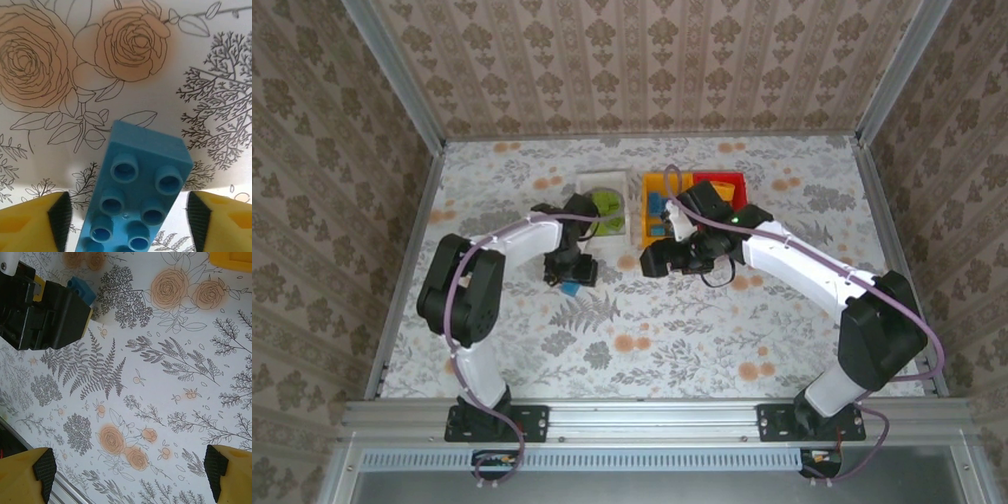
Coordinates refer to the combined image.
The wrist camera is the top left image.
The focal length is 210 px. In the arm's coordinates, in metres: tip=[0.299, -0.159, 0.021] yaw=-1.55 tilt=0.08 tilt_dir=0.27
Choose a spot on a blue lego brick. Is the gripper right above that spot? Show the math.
Blue lego brick: at (139, 184)
Spot straight below the gripper: (129, 201)
Error right in the picture ~ 0.004 m
Error up in the picture ~ 0.018 m
Picture right, in the arm's axes = (cos(yaw), sin(yaw)) = (cos(-1.55), sin(-1.55)) = (0.021, -1.000)
Picture up, in the arm's axes = (-sin(yaw), cos(yaw)) = (1.000, 0.021)
Move = error right * picture right + error up * picture up = 0.004 * (0.021, -1.000) + 0.018 * (1.000, 0.021) = (0.018, -0.004) m
Target = tip + move = (0.299, -0.159) + (0.018, -0.004) = (0.317, -0.163) m
Length of the move = sqrt(0.018**2 + (-0.004)**2) = 0.018 m
Lined up (within 0.02 m)? 0.018 < 0.02, so yes
